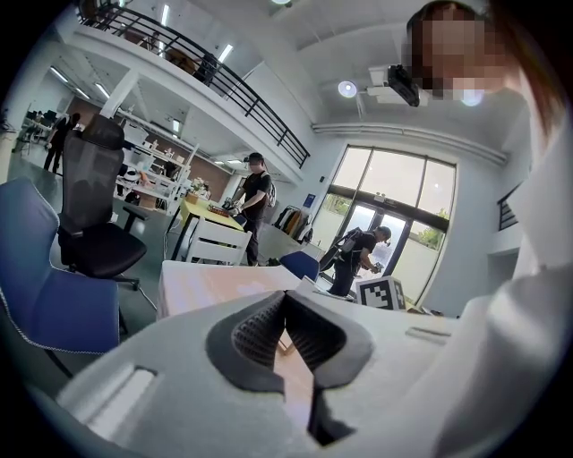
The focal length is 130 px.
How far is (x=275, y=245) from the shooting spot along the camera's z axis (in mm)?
3254

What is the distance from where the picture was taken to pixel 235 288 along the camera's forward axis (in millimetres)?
455

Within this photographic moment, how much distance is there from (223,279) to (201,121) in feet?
13.70

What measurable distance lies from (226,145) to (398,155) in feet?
18.55

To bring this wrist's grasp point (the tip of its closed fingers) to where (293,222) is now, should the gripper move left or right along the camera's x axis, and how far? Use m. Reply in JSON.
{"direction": "right", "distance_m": 0.214}

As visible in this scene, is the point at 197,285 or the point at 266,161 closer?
the point at 197,285

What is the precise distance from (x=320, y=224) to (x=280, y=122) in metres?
3.38

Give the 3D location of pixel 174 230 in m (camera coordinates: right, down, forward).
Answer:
(-2.087, 0.108, 2.121)

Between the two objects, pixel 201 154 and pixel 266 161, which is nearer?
pixel 266 161

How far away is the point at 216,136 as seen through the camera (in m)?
3.56

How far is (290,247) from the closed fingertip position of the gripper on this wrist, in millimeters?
3010

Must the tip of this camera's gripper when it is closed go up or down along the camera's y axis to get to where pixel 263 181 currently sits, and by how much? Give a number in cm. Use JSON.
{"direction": "up", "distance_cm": 66.0}

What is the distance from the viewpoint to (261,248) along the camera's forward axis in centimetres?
337.5

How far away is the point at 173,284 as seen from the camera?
0.30 m

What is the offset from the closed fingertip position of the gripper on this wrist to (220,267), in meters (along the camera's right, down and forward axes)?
(-0.286, 0.129, 0.425)

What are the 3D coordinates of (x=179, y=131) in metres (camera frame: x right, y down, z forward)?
(-3.861, -3.389, 3.593)

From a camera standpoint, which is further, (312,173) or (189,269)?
(312,173)

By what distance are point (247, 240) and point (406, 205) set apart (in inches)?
152.95

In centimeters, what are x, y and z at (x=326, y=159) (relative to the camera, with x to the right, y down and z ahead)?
(142.0, -226.7, 434.5)

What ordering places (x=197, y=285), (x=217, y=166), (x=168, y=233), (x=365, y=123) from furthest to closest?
(x=217, y=166), (x=365, y=123), (x=168, y=233), (x=197, y=285)

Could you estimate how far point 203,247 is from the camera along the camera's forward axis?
2.398ft

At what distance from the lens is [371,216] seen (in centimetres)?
332.2

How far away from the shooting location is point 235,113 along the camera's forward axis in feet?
7.80

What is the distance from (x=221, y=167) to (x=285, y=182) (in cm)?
355.6

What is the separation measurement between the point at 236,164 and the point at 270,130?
2.43 meters

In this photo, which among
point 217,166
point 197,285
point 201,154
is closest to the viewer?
point 197,285

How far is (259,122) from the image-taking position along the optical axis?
3.12 meters
